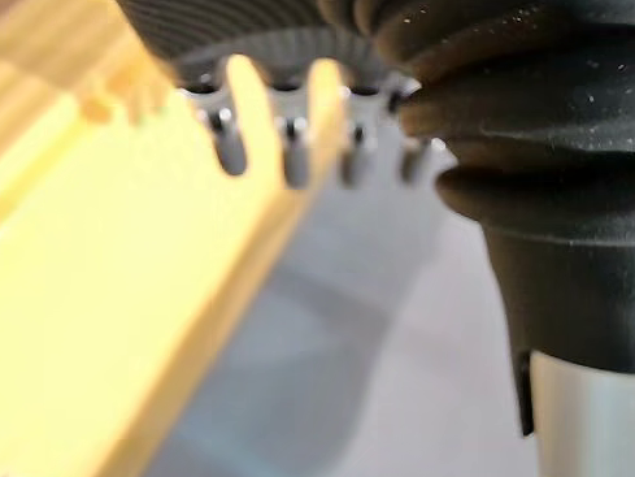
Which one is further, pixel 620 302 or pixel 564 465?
pixel 564 465

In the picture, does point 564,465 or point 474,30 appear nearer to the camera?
point 474,30

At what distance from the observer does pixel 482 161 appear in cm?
6.8

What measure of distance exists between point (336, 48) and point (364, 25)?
0.027 m

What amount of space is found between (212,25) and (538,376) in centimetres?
9.7

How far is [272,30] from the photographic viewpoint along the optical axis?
0.086m

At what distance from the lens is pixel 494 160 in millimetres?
67

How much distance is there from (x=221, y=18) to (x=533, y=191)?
6.8 cm

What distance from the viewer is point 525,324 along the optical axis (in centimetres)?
7.2

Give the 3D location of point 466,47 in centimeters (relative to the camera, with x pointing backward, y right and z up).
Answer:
(-6.2, 2.2, 2.9)

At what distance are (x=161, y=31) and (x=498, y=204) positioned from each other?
2.97 inches

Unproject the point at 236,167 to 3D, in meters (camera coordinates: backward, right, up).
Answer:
(-0.150, -0.030, 0.027)

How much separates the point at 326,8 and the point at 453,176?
0.036m

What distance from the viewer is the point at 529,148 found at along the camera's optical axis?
6.3 centimetres

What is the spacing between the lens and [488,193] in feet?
0.222

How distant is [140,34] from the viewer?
0.087 meters

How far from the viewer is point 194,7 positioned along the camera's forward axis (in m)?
0.081

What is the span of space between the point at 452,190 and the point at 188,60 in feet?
0.213

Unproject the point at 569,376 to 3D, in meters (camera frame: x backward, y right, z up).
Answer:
(-0.070, 0.044, -0.024)

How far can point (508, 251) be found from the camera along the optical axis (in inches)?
2.73

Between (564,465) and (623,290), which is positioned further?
(564,465)
